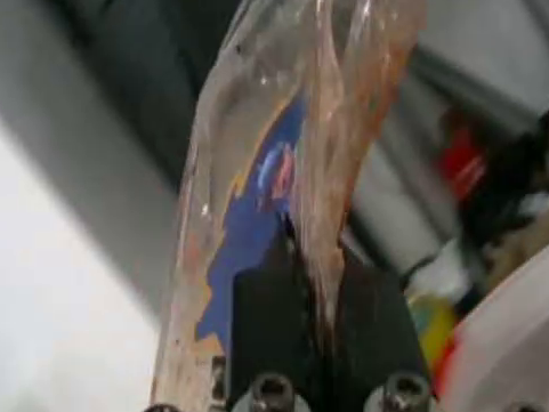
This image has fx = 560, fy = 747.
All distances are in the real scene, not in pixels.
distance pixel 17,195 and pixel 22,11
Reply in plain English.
Approximately 229 mm.
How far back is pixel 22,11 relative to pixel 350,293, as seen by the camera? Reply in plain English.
That's about 724 mm.
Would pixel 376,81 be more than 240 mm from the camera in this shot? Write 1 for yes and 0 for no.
0
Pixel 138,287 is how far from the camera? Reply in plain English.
It's about 792 mm away.
